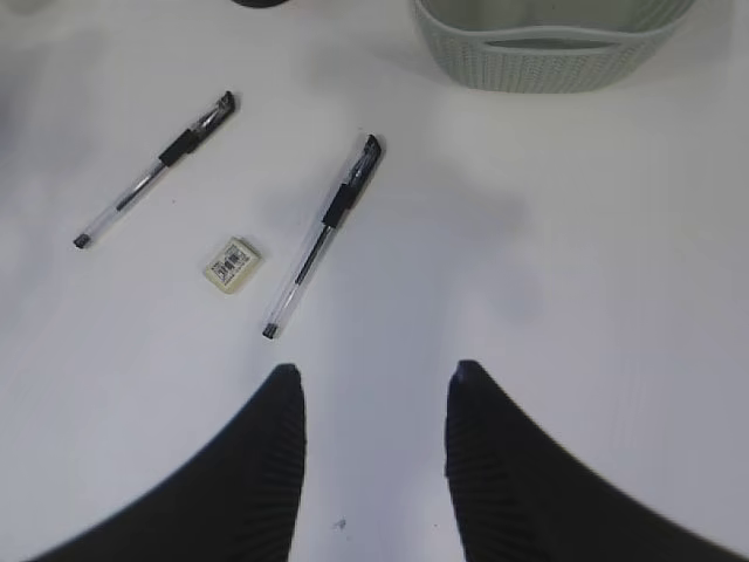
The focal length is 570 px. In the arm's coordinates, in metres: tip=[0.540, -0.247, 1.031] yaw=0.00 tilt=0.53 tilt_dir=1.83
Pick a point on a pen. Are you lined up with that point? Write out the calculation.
Pen: at (191, 139)
Spot straight below the gripper: (419, 329)
Offset right in the picture: about -0.157 m
Offset up in the picture: about 0.131 m
Picture right, in the arm's axes = (cos(yaw), sin(yaw)) = (cos(0.00), sin(0.00)) = (1.000, 0.000)
Picture up, in the arm's axes = (-sin(yaw), cos(yaw)) = (0.000, 1.000)
Move = offset right * picture right + offset up * picture up = -0.157 * (1.000, 0.000) + 0.131 * (0.000, 1.000) = (-0.157, 0.131) m
New position = tip + move = (0.540, -0.247) + (-0.157, 0.131) = (0.383, -0.116) m
Length of the move = sqrt((-0.157)^2 + 0.131^2) = 0.204 m
Lined up (within 0.02 m)? 0.204 >= 0.02, so no
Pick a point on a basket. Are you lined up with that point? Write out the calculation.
Basket: at (500, 46)
Spot straight below the gripper: (419, 329)
Offset right in the picture: about 0.047 m
Offset up in the picture: about 0.152 m
Picture right, in the arm's axes = (cos(yaw), sin(yaw)) = (cos(0.00), sin(0.00)) = (1.000, 0.000)
Picture up, in the arm's axes = (-sin(yaw), cos(yaw)) = (0.000, 1.000)
Move = offset right * picture right + offset up * picture up = 0.047 * (1.000, 0.000) + 0.152 * (0.000, 1.000) = (0.047, 0.152) m
New position = tip + move = (0.540, -0.247) + (0.047, 0.152) = (0.587, -0.095) m
Length of the move = sqrt(0.047^2 + 0.152^2) = 0.159 m
Lined up (within 0.02 m)? 0.159 >= 0.02, so no
